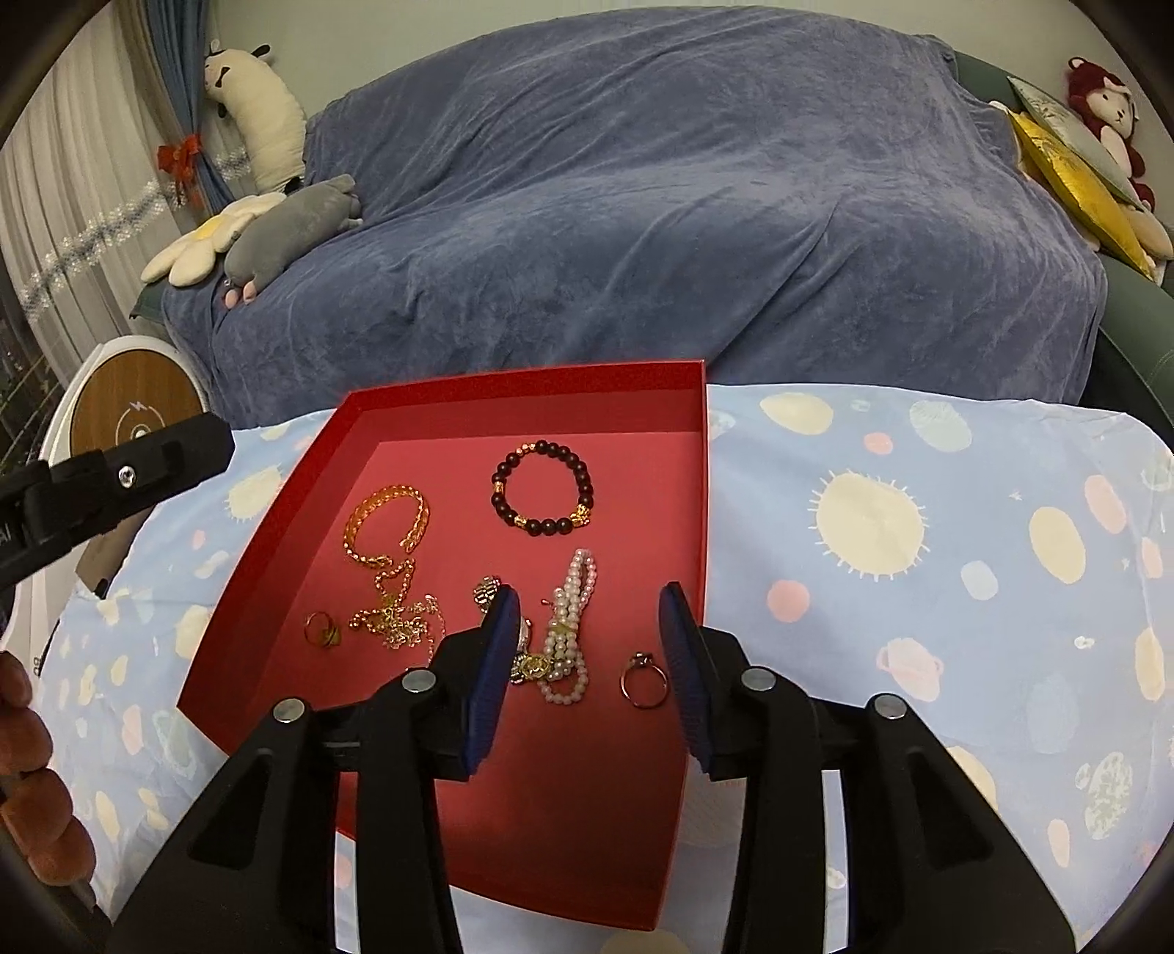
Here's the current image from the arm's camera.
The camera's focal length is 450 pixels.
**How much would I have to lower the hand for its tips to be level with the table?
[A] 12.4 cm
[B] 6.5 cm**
B

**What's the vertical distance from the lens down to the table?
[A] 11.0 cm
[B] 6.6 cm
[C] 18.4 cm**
C

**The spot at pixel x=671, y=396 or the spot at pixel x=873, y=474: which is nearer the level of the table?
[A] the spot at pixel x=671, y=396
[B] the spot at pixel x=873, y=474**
B

